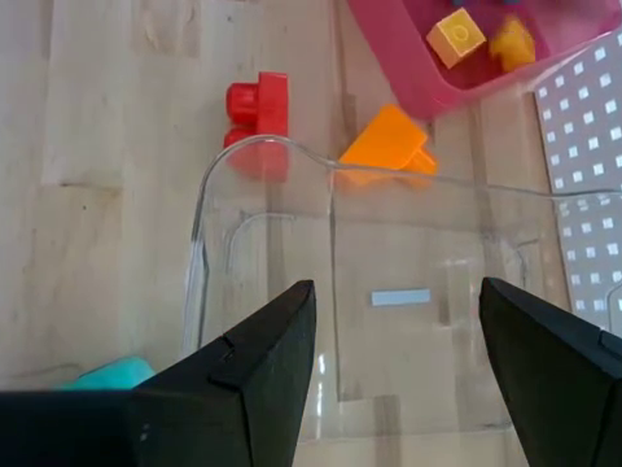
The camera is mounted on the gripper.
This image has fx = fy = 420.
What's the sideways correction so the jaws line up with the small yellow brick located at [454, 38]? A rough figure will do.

6cm right.

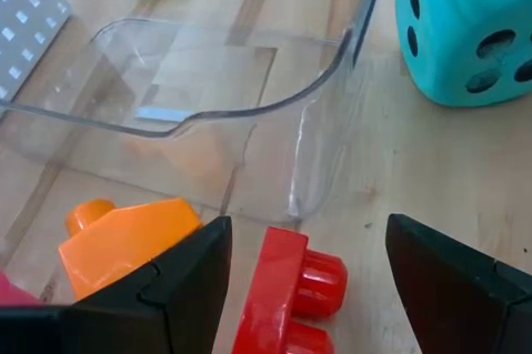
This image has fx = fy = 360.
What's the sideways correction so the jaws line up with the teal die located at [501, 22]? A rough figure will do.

9cm right.

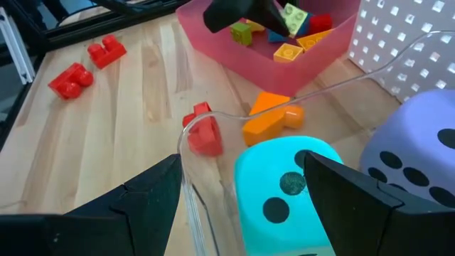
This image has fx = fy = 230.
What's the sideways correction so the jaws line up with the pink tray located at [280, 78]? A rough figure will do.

6cm right.

